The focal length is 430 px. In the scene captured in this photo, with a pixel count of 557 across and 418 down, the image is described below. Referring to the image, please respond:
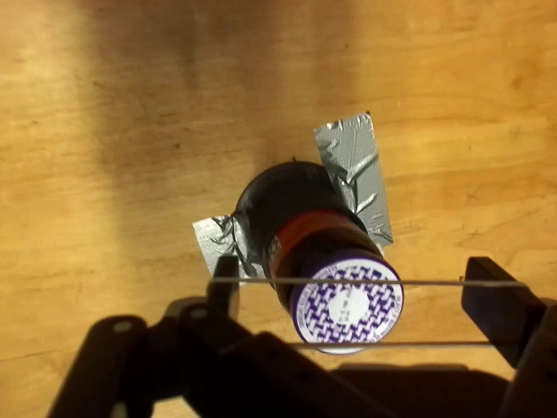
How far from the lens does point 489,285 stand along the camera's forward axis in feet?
0.465

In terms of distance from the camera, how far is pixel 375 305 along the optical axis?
0.239 m

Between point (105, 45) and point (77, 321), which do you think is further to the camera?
point (77, 321)

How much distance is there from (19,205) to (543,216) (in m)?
0.459

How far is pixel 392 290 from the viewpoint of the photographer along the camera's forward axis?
0.238 meters

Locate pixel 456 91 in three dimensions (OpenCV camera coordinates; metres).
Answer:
(0.146, -0.097, 0.353)

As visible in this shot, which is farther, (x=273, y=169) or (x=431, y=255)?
(x=431, y=255)

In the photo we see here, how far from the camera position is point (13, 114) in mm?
299

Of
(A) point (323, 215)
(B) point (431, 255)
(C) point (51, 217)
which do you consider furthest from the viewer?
(B) point (431, 255)

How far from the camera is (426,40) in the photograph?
0.334m

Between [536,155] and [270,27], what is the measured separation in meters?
0.264

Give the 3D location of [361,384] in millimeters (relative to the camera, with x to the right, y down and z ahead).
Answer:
(17, 36, 88)

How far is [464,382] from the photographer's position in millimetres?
91

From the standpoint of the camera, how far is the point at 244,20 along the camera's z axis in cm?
30.6

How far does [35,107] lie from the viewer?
300mm

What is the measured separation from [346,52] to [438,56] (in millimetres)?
76

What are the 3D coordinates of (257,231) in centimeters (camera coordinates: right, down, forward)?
(-1.6, 1.7, 32.4)

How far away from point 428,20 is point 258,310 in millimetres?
279

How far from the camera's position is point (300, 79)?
327 millimetres

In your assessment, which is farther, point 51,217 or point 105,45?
point 51,217

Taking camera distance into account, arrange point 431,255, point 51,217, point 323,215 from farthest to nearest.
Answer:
point 431,255, point 51,217, point 323,215

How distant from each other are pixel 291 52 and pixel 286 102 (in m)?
0.036

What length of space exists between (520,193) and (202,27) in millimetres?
314
